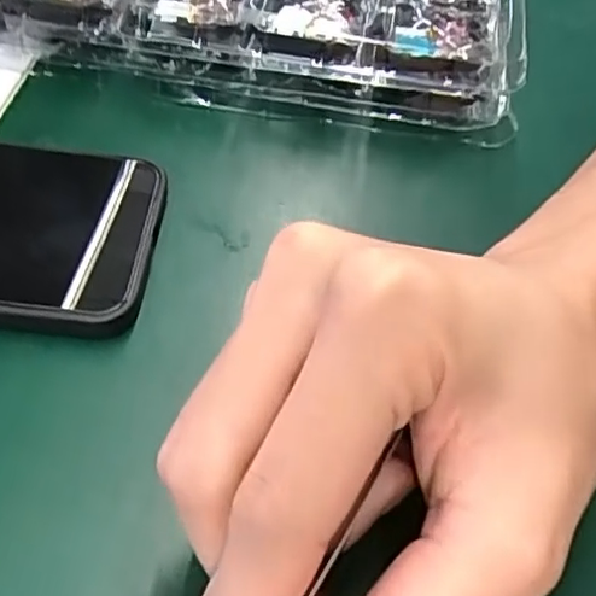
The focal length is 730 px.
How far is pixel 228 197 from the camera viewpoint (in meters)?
0.281

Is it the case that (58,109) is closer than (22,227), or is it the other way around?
(22,227)

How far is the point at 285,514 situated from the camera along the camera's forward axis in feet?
0.463

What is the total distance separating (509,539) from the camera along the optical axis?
0.153 metres

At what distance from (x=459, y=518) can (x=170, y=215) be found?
156mm

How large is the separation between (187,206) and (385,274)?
0.477ft

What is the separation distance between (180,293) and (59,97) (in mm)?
127

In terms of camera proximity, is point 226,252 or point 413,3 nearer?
point 226,252

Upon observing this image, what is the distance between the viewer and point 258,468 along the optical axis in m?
0.147

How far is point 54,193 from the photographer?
0.854 ft

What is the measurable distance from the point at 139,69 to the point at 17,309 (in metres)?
0.132

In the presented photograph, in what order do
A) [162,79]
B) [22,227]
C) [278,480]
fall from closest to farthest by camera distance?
[278,480] → [22,227] → [162,79]

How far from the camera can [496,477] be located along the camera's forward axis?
0.511 ft

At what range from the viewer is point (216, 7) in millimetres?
306

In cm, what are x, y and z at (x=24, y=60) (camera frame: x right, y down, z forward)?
(-12.1, -10.5, 31.1)

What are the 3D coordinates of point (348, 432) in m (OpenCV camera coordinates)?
(0.009, 0.025, 0.143)

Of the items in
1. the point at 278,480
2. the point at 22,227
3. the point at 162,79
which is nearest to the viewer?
the point at 278,480

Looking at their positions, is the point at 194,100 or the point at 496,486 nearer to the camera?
the point at 496,486

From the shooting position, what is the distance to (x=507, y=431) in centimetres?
15.8

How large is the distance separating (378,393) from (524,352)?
0.038m

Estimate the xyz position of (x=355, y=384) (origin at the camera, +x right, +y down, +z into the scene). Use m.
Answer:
(0.011, 0.016, 0.142)

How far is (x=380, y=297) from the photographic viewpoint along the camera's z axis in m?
0.142
